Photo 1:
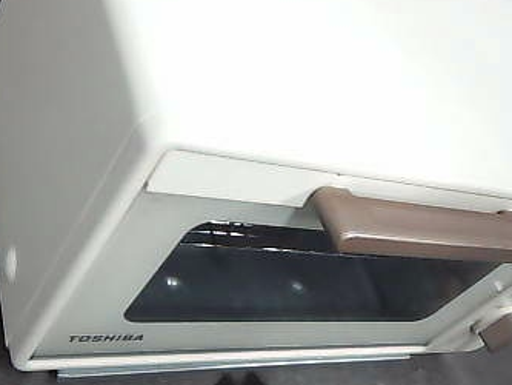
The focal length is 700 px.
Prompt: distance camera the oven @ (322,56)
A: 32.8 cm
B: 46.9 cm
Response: A

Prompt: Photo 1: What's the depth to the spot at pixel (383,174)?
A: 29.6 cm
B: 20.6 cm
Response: A

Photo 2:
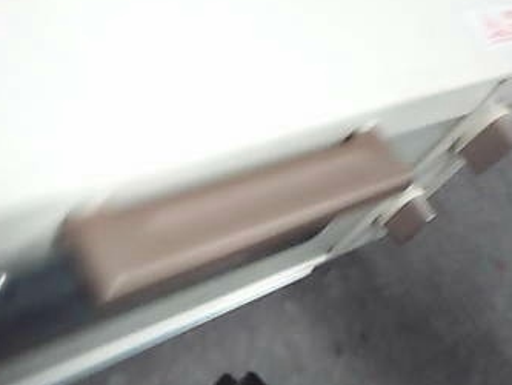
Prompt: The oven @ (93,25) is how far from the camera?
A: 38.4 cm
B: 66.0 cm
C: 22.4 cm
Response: C

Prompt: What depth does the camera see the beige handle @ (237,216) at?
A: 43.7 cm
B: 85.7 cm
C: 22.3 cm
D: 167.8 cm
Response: C

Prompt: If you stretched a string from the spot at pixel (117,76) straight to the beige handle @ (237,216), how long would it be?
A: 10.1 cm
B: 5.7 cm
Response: B

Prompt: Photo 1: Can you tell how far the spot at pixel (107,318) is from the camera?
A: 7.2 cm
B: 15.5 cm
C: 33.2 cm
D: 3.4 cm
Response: C

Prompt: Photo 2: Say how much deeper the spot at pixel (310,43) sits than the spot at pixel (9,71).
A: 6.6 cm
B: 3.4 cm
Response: A

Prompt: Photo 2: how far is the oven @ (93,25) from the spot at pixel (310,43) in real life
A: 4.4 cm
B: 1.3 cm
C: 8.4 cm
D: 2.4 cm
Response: C

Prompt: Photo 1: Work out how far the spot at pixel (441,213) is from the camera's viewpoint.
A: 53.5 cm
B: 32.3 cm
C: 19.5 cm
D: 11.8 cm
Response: B

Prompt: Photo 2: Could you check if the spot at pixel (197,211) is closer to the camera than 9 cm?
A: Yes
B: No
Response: B

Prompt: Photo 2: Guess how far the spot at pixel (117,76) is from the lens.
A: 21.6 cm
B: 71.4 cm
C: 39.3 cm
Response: A

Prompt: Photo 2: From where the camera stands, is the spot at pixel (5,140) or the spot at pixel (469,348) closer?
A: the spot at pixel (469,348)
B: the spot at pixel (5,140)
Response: B

